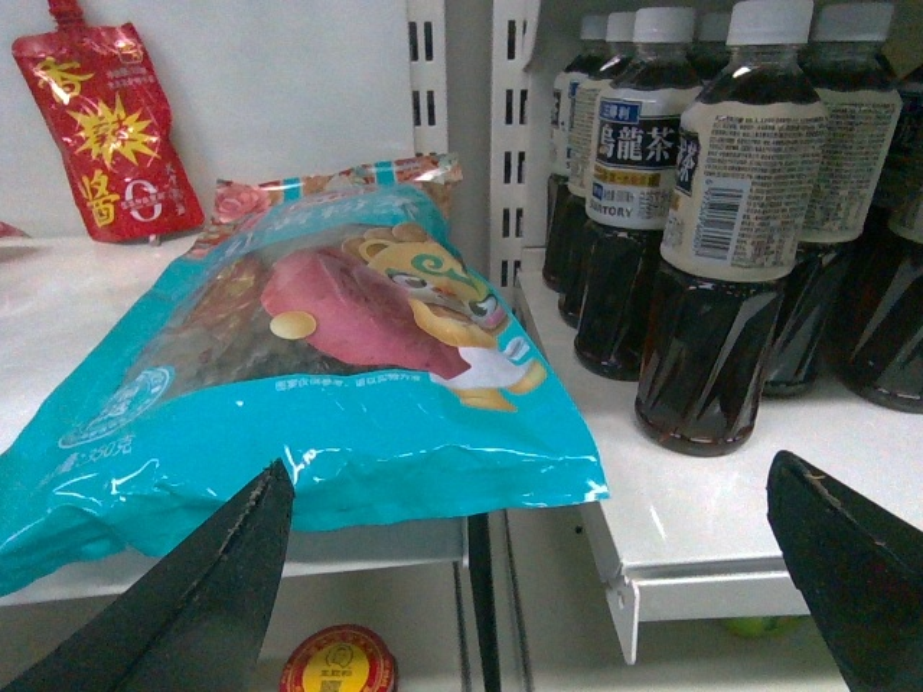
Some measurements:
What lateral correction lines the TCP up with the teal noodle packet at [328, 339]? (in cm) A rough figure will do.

Left 7 cm

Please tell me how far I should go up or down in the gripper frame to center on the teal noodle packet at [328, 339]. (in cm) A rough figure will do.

Down 4 cm

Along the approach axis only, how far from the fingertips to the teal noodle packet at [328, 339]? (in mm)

129 mm

